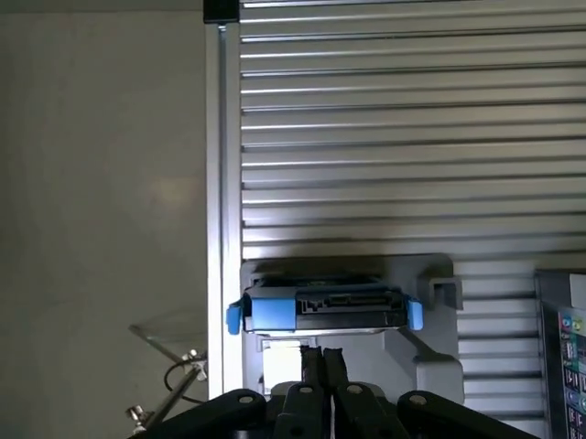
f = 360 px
nearer item, the surface at (278, 357) vs the surface at (55, 51):
the surface at (278, 357)
the surface at (293, 411) to the surface at (427, 265) dist:
0.30 m
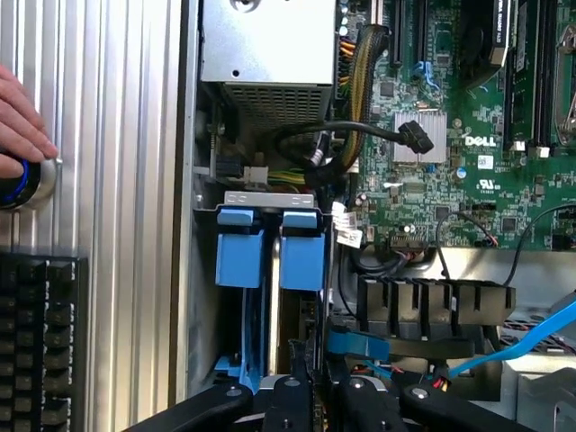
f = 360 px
nearer item, the surface at (402, 32) vs the surface at (546, 334):
the surface at (546, 334)
the surface at (486, 235) to the surface at (449, 206) dist:
0.04 m
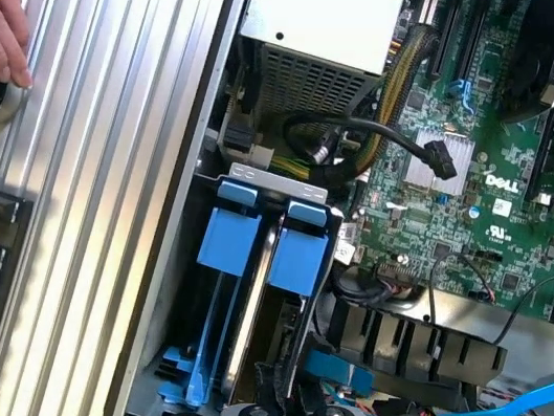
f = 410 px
nearer item, the surface at (125, 47) vs the surface at (348, 93):
the surface at (348, 93)
the surface at (481, 127) to the surface at (122, 61) dist:
0.30 m
